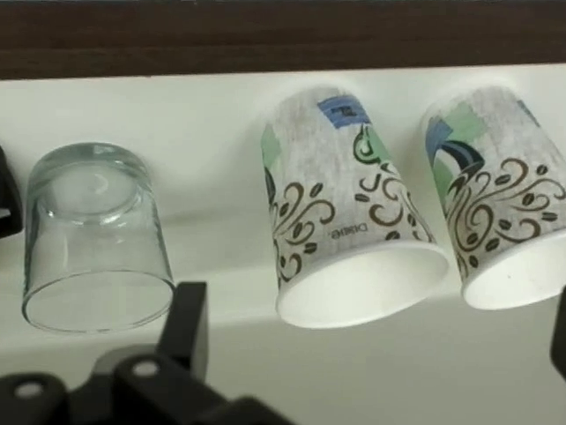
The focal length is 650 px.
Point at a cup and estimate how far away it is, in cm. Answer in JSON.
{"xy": [537, 240], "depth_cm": 31.5}
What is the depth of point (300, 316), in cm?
33.2
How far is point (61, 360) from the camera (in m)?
0.553
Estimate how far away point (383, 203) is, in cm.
30.2
